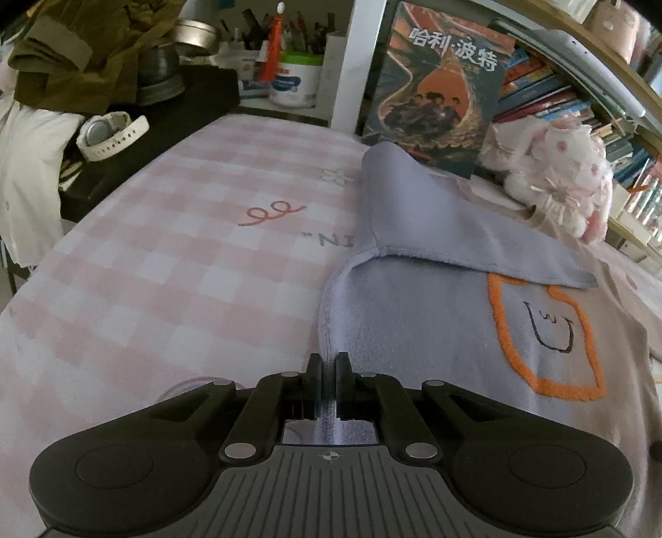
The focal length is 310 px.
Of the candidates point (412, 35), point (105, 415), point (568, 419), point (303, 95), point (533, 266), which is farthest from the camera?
point (303, 95)

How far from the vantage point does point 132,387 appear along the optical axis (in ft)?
0.455

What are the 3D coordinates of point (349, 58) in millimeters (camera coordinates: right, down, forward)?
(25, -318, 348)

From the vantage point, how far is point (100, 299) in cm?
16.9

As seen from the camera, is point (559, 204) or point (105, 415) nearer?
point (105, 415)

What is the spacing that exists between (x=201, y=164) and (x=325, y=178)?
13.8cm

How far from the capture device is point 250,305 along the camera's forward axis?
0.193m

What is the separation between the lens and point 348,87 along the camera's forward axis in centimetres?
37.9

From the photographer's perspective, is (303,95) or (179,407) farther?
(303,95)

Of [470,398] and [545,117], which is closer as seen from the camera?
[470,398]

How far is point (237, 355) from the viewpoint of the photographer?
16.8 centimetres

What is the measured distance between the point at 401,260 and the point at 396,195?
6.7cm

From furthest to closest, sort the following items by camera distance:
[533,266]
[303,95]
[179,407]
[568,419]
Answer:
[303,95] > [533,266] > [568,419] > [179,407]

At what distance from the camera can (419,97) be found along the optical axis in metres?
0.352

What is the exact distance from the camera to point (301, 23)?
0.465 m

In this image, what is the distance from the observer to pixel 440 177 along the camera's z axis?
378 millimetres

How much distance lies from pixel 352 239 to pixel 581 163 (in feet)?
1.209

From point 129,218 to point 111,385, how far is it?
0.510 feet

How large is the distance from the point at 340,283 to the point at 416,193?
0.139 m

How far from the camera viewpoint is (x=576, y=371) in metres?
0.194

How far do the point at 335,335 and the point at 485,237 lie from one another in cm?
19.4

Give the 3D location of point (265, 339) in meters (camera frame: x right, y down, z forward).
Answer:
(-0.039, 0.032, 0.178)

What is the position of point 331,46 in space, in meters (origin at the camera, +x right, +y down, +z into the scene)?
(-0.002, -0.387, 0.391)
